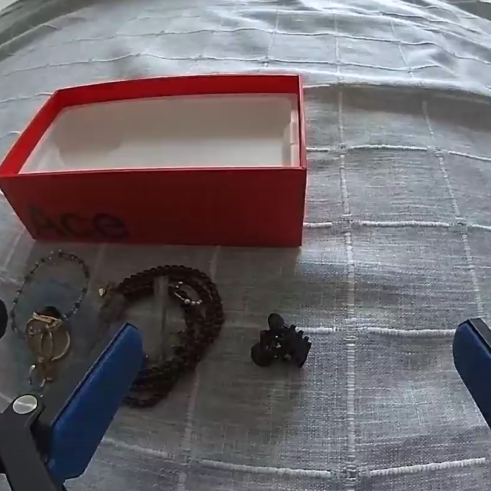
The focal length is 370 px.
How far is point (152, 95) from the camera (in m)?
0.225
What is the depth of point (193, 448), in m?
0.135
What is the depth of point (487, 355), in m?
0.085
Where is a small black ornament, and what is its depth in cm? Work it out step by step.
Pixel: (280, 342)
Opposite edges: (259, 335), (306, 360)
Span in the image = sqrt((306 - 259)**2 + (360 - 335)**2) = 53 px
True span ~ 2.4 cm
Distance from the camera = focal length * true span / span in the image = 370 * 2.4 / 53 = 16.8 cm
